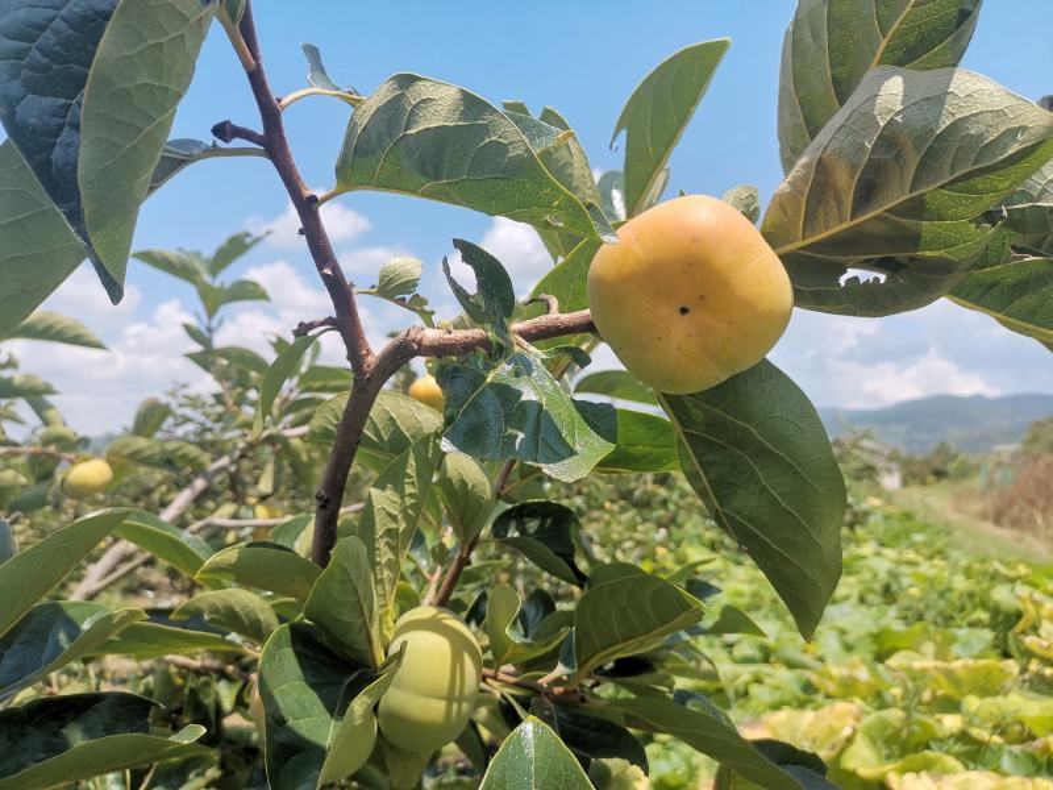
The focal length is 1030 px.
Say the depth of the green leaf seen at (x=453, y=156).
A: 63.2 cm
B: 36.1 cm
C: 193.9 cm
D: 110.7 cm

B

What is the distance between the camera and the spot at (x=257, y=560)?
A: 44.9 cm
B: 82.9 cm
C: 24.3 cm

A

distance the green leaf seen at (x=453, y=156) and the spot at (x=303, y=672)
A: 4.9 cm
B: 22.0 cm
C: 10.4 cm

B

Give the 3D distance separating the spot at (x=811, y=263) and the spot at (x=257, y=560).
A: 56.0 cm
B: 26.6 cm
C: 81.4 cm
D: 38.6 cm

B

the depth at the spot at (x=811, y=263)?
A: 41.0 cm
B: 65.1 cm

A

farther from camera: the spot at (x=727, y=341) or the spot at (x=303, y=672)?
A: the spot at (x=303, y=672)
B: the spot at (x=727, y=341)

A

